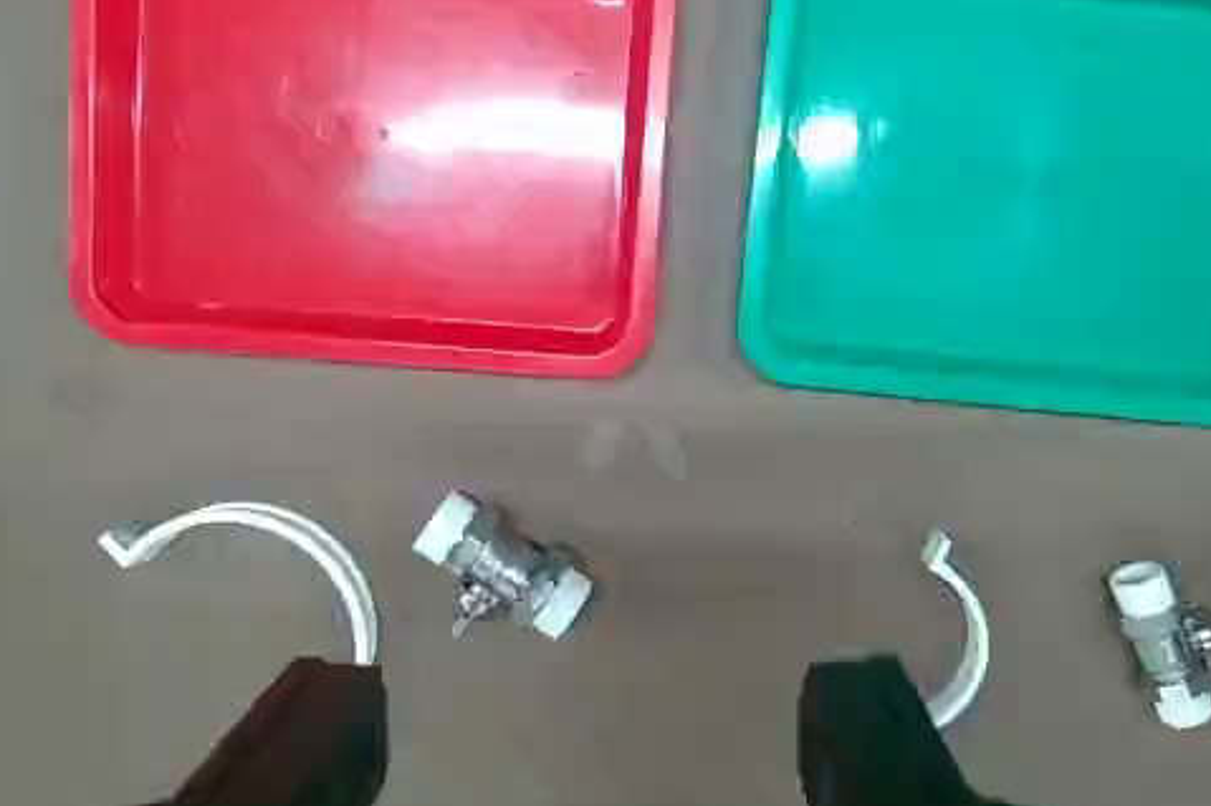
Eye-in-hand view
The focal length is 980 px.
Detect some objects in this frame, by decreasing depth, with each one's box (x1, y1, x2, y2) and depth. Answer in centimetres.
1. white curved hose: [923, 531, 991, 728]; 59.8 cm
2. white curved hose: [99, 500, 379, 665]; 59.3 cm
3. metal valve: [415, 490, 594, 639]; 57.1 cm

